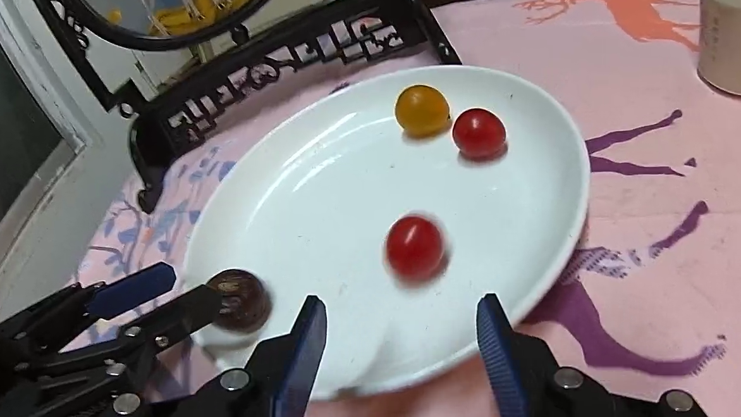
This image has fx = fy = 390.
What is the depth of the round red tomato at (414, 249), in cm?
18.6
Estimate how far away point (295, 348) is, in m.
0.09
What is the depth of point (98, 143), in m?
1.00
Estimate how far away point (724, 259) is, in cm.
14.1
